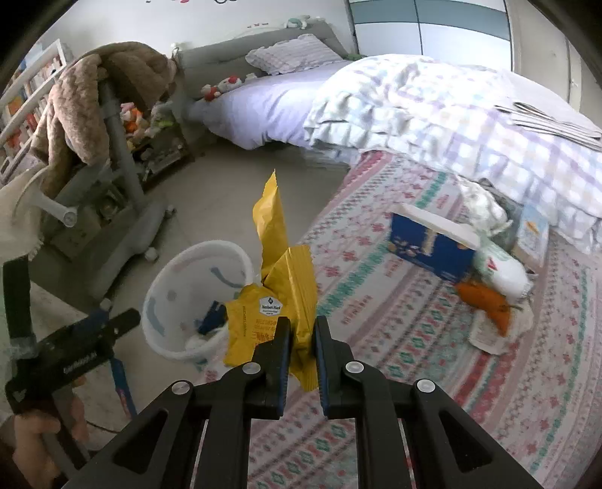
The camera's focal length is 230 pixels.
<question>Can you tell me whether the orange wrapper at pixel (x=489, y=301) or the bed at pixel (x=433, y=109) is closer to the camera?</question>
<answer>orange wrapper</answer>
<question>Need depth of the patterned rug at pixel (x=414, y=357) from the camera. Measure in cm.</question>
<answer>17.7</answer>
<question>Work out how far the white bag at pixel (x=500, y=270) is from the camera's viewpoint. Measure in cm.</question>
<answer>16.1</answer>
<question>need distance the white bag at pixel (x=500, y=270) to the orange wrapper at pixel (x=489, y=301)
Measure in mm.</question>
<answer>31</answer>
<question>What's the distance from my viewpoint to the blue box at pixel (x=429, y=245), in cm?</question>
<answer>20.1</answer>
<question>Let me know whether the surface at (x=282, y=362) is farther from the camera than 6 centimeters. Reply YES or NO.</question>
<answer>YES</answer>
